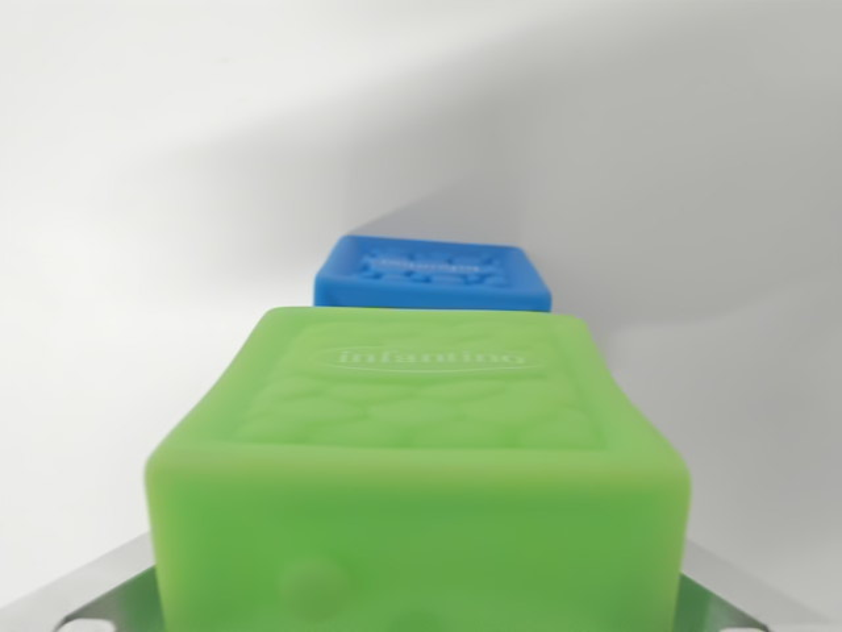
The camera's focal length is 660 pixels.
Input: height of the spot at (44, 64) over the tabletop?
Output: Its height is 0.000 m.
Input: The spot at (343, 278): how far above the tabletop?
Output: Its height is 0.048 m.
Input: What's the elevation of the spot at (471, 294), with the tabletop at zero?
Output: It's 0.050 m up.
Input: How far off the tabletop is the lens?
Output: It's 0.193 m up.
